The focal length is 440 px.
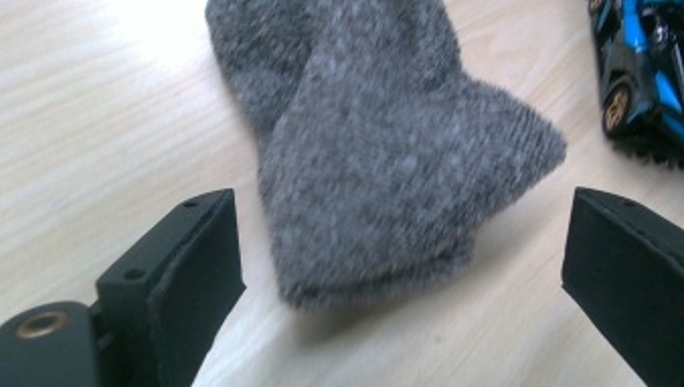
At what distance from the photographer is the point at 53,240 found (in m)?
0.160

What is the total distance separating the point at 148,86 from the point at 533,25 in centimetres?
20.1

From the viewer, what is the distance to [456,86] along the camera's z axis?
16.4cm

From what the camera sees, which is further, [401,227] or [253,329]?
[253,329]

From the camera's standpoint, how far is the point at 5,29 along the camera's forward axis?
0.685ft

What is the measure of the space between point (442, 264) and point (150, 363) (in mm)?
99

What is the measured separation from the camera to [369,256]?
12.0cm

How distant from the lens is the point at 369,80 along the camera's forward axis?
5.69 inches

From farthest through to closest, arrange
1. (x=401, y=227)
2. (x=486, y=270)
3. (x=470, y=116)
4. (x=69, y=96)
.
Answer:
1. (x=69, y=96)
2. (x=486, y=270)
3. (x=470, y=116)
4. (x=401, y=227)

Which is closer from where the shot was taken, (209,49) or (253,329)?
(253,329)

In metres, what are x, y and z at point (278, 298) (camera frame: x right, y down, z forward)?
(-0.022, 0.036, 0.153)

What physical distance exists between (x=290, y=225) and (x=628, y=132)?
0.504ft

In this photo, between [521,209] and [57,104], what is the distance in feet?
0.653

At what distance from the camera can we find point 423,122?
13.9 cm

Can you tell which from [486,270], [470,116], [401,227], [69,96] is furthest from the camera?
[69,96]

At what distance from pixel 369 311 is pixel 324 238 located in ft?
0.147

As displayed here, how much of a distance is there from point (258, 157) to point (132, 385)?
121mm

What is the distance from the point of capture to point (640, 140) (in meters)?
0.182

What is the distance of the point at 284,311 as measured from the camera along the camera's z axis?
0.497ft

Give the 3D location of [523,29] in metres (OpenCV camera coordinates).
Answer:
(0.099, -0.090, 0.234)

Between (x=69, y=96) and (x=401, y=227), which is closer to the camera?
(x=401, y=227)

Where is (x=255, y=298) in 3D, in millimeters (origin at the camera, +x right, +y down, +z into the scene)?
(-29, 36, 153)

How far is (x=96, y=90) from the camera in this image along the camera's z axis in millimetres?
195
